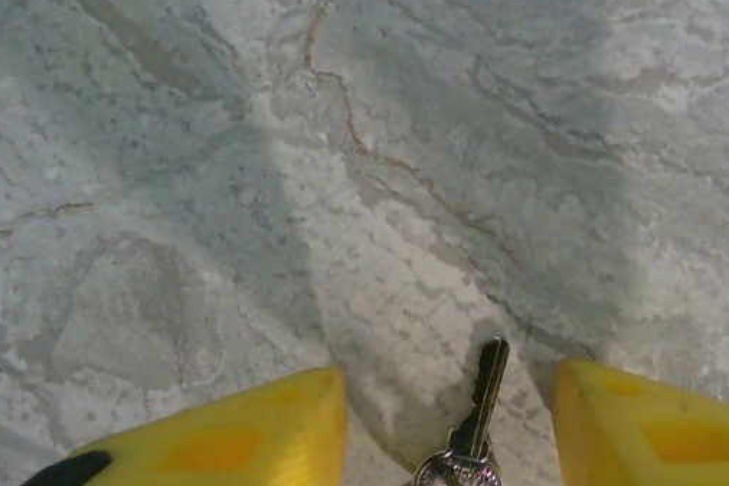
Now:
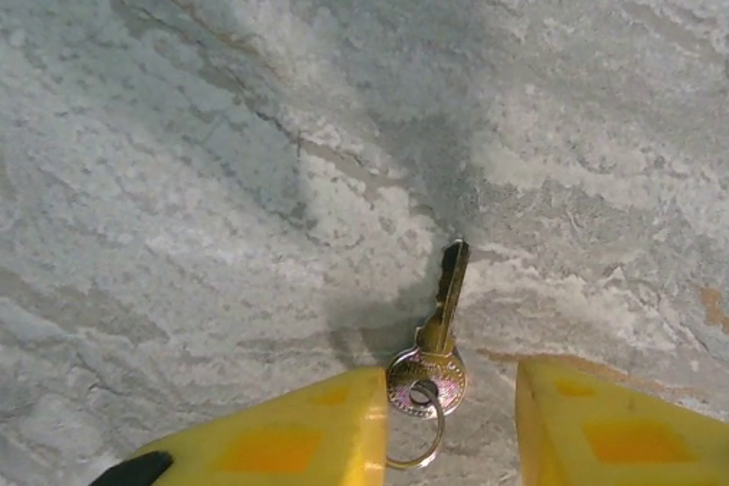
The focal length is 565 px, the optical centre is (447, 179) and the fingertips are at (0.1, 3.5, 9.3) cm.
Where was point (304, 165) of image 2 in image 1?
[531, 352]
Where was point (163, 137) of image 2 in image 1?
[383, 309]
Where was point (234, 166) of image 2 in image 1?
[454, 346]
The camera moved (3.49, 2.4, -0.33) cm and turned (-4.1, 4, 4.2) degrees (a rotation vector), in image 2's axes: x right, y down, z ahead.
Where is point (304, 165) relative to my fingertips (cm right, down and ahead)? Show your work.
In image 1: (531, 352)
Lens distortion: small
With the camera's turn undone = (531, 352) rotated by (4.1, -4, -4.2) degrees = (500, 302)
Parallax in x = 500 - 304 = 196 px
Pixels from centre = 500 - 447 = 53 px
Depth = (focal length * move right - pixels from centre * move ahead) / parallax = (565 * 3.49 - 53 * (-0.33)) / 196 = (1971.85 - (-17.49)) / 196 = 1989.34 / 196 = 10.1 cm
Right of the camera = (x - centre x) * depth / focal length = (304 - 447) * 10.1 / 565 = -2.6 cm
Down from the camera = (y - centre y) * depth / focal length = (165 - 179) * 10.1 / 565 = -0.3 cm
Offset = (right, down, depth) - fingertips = (-2.6, -0.3, 10.1) - (0.1, 3.5, 9.3) = (-2.7, -3.8, 0.8) cm
If I closed now, would that point be between the fingertips? no
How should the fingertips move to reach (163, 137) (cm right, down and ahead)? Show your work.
In image 1: (383, 309)
Lens distortion: small
With the camera's turn undone = (383, 309) rotated by (4.1, -4, -4.2) degrees = (352, 274)
Parallax in x = 352 - 163 = 189 px
Pixels from centre = 352 - 447 = -95 px
Depth = (focal length * move right - pixels from centre * move ahead) / parallax = (565 * 3.49 - (-95) * (-0.33)) / 189 = (1971.85 - 31.35) / 189 = 1940.5 / 189 = 10.3 cm
Right of the camera = (x - centre x) * depth / focal length = (163 - 447) * 10.3 / 565 = -5.2 cm
Down from the camera = (y - centre y) * depth / focal length = (137 - 179) * 10.3 / 565 = -0.8 cm
Offset = (right, down, depth) - fingertips = (-5.2, -0.8, 10.3) - (0.1, 3.5, 9.3) = (-5.3, -4.3, 1.0) cm
If I closed now, would that point be between the fingertips? no
